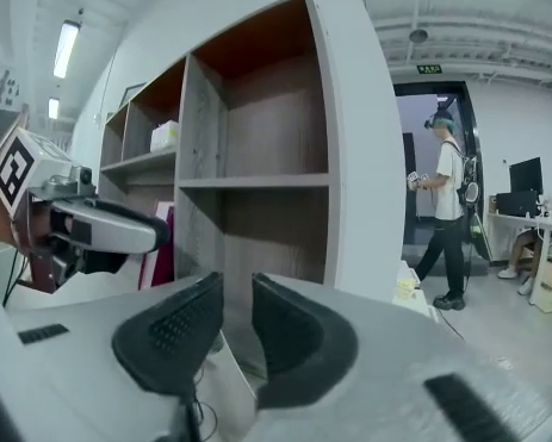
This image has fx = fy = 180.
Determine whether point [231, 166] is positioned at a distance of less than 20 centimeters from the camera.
no

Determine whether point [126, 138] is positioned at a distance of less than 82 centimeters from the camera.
yes

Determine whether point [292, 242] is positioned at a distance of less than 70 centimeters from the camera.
yes

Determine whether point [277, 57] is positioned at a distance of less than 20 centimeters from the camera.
no

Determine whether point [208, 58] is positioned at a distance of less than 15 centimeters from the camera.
no

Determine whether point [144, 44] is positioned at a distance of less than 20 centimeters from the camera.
no

